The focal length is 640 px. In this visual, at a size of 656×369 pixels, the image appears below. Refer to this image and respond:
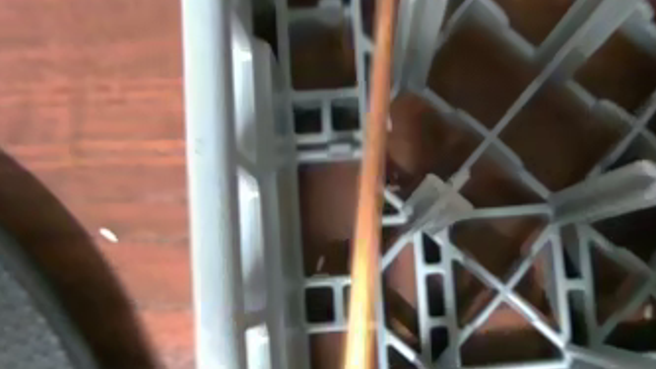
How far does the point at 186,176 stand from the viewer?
0.248 meters

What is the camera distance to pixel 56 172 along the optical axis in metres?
0.251

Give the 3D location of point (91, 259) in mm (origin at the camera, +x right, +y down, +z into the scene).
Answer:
(-88, 28, 246)

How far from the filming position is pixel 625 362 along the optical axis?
178 mm

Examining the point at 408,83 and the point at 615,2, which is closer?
the point at 615,2

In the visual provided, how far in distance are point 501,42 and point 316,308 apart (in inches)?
4.79

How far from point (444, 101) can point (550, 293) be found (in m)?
0.081

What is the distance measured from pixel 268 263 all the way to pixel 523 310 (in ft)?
0.307

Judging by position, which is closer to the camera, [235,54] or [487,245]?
[235,54]

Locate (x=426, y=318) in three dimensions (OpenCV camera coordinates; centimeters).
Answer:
(3.5, 4.7, 21.9)

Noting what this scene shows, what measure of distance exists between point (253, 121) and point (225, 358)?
66 mm

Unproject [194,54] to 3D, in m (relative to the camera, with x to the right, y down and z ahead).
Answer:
(-0.031, -0.030, 0.155)

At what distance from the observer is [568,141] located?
9.22 inches

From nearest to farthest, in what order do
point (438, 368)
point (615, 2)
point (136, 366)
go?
1. point (615, 2)
2. point (438, 368)
3. point (136, 366)

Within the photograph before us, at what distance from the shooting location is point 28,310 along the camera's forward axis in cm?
23.7

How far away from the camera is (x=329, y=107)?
234 millimetres

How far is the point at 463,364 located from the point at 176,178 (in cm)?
12.7

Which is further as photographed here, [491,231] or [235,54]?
[491,231]

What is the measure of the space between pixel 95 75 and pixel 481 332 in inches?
6.88

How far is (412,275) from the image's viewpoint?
0.225 m

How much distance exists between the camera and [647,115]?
0.226 meters

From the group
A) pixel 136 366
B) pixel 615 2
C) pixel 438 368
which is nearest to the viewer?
pixel 615 2

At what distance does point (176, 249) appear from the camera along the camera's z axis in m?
0.244
